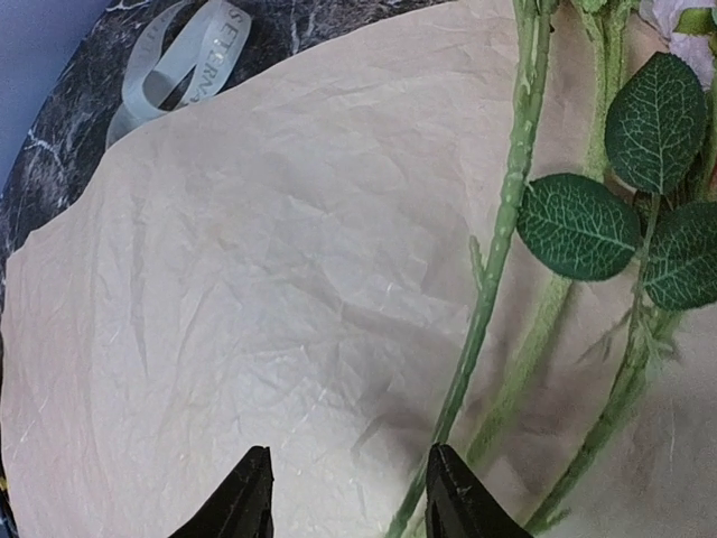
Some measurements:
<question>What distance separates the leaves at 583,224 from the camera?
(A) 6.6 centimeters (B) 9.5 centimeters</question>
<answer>(B)</answer>
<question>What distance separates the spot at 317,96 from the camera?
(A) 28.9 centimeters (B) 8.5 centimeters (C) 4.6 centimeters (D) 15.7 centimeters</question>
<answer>(D)</answer>
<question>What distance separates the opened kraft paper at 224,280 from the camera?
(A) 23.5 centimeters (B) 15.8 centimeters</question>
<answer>(B)</answer>
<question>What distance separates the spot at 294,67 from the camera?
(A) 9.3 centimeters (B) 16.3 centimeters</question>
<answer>(B)</answer>
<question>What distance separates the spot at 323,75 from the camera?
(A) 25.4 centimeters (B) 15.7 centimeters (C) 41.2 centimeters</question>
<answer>(B)</answer>
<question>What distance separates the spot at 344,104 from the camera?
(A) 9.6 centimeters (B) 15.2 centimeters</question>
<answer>(B)</answer>
